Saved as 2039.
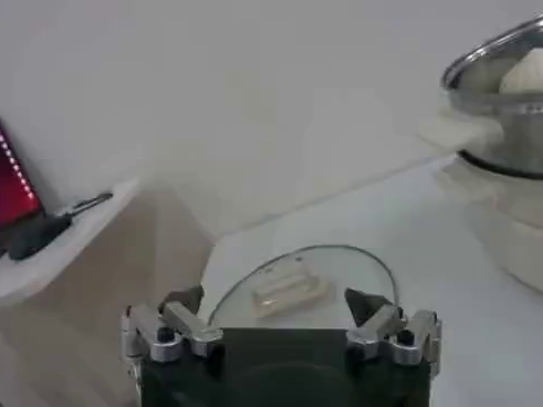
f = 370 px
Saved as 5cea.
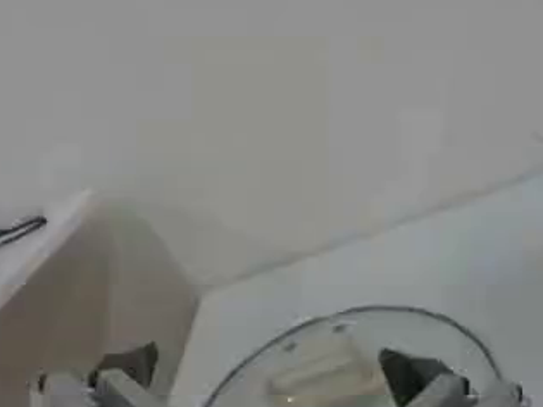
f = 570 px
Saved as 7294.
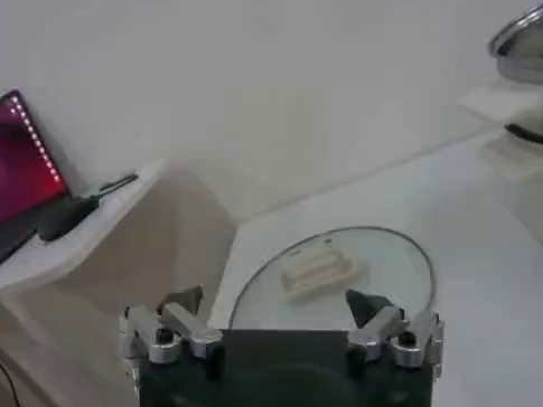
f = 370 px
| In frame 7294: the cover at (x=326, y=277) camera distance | 48.5 centimetres |
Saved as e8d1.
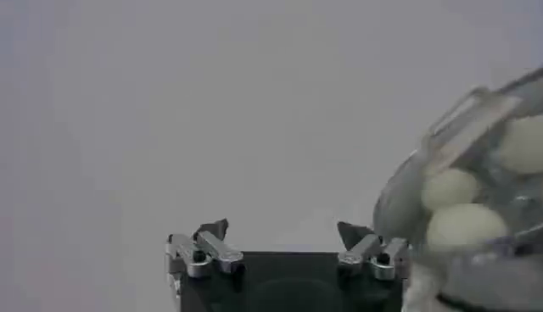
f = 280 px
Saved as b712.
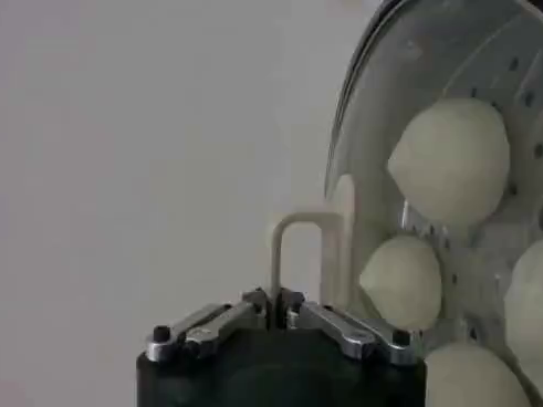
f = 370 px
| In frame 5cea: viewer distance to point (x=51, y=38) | 72.6 centimetres |
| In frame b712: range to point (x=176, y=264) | 53.0 centimetres |
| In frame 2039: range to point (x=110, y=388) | 110.2 centimetres |
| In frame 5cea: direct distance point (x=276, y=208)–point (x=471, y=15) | 33.3 centimetres |
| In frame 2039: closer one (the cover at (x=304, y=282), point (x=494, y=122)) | point (x=494, y=122) |
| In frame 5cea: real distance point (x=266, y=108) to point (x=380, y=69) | 14.6 centimetres |
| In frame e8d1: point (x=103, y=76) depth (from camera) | 64.3 centimetres |
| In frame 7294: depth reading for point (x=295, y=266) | 49.6 centimetres |
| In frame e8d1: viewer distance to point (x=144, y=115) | 64.9 centimetres |
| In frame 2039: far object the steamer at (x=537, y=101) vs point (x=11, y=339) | point (x=11, y=339) |
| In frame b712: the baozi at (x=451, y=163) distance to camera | 20.7 centimetres |
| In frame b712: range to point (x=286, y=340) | 13.2 centimetres |
